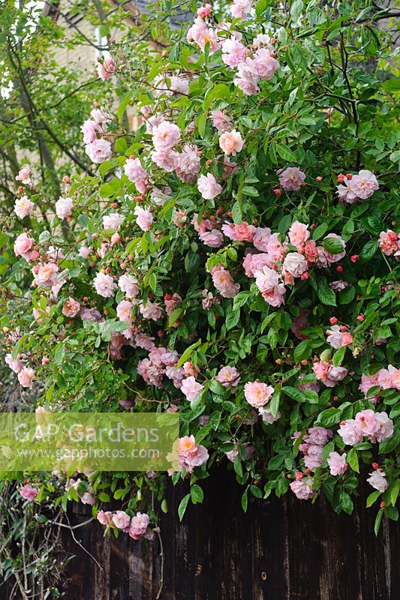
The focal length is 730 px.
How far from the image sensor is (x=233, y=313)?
2.21 metres

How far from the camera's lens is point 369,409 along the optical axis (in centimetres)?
188

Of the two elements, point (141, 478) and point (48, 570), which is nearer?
point (141, 478)

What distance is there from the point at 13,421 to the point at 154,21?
223 centimetres

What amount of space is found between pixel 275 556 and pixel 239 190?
4.38 ft

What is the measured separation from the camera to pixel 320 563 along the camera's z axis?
2398 mm

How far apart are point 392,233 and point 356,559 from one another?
107 centimetres

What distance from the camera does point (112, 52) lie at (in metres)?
2.50

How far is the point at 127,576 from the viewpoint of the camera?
325cm

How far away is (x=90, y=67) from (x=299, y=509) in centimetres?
996

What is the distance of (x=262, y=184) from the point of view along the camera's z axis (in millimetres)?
2184

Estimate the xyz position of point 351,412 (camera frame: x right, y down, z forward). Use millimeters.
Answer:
(398, 295, 1906)

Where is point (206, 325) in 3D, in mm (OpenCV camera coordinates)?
(23, 88, 2471)

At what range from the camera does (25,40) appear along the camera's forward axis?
5.27m

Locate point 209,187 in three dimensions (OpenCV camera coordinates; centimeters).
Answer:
(3, -32, 208)

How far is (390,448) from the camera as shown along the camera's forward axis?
1.86 m

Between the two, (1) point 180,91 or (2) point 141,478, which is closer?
(1) point 180,91

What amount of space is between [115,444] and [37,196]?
3.32 ft

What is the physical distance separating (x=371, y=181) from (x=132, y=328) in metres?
0.95

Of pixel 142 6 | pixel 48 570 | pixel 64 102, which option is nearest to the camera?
pixel 48 570

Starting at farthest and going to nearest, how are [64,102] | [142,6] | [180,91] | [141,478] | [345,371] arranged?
[142,6] → [64,102] → [141,478] → [180,91] → [345,371]

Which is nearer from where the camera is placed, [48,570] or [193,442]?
[193,442]

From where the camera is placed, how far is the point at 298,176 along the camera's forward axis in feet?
7.01
